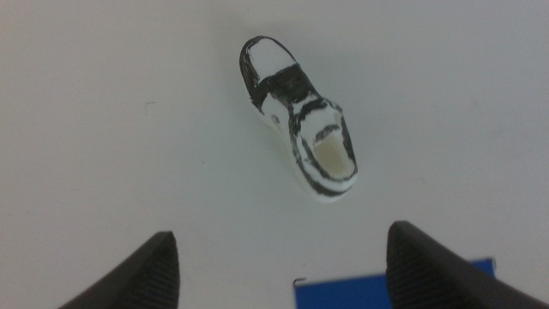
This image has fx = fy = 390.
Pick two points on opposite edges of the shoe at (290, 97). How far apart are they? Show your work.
True span ≈ 15.8 cm
Opposite edges: (252, 39), (350, 188)
Span in the image = √((350 − 252)² + (188 − 39)²) = 178 px
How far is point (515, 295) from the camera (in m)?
0.076
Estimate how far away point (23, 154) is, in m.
0.334
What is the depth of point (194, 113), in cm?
36.4
